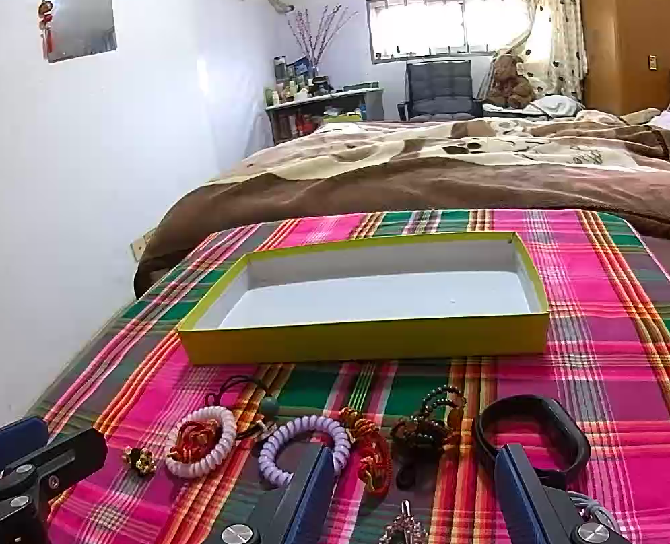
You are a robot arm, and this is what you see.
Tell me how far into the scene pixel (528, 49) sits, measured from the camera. Its depth is about 2422 mm.
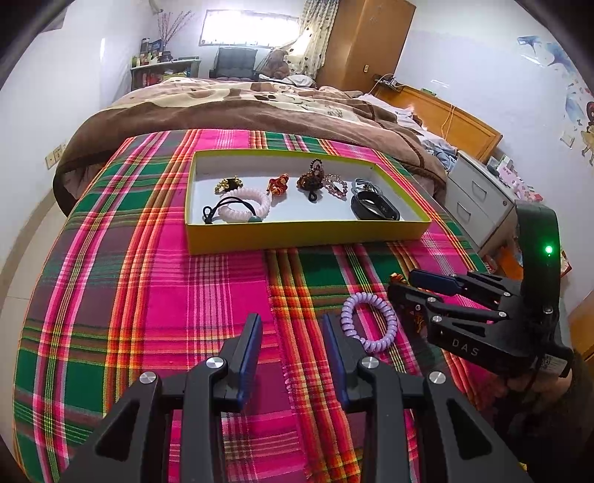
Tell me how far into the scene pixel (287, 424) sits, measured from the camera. Its depth is about 113 mm.
